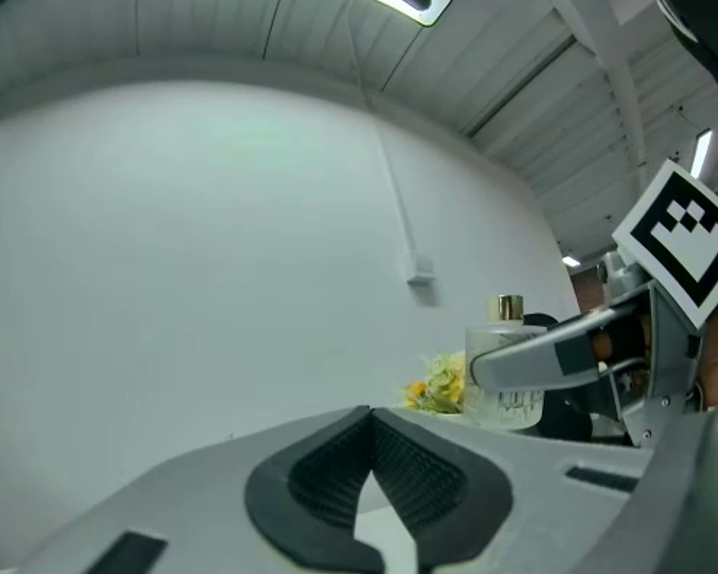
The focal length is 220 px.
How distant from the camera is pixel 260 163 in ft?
2.021

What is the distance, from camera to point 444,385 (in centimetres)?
30.1

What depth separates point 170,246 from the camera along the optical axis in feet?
1.406

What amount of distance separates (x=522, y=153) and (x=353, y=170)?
207.3 centimetres

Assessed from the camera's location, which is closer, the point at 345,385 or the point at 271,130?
the point at 345,385

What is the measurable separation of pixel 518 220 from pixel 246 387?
1862mm

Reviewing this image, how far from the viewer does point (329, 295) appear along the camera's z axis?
0.544 metres

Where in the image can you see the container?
(503, 409)

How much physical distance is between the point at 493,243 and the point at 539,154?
1.729m

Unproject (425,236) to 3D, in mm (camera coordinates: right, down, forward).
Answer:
(244, -192, 788)

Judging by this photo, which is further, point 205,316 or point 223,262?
point 223,262

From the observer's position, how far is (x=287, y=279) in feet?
1.692

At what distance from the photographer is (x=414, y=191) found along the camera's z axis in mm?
880

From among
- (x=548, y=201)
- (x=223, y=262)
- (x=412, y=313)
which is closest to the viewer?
(x=223, y=262)

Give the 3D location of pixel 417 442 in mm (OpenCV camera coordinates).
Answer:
(22, 58, 69)

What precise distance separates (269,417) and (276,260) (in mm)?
355

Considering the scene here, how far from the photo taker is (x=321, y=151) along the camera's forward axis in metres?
0.742

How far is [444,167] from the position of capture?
3.641ft
